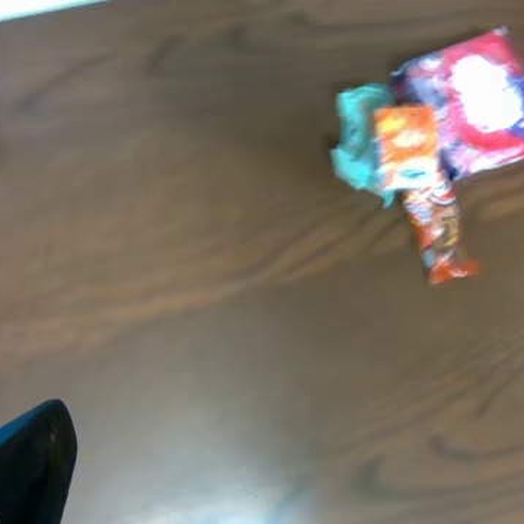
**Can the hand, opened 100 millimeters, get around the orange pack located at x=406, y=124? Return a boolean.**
True

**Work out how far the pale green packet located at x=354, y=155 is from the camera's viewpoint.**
The pale green packet located at x=354, y=155 appears at a camera distance of 459 millimeters.

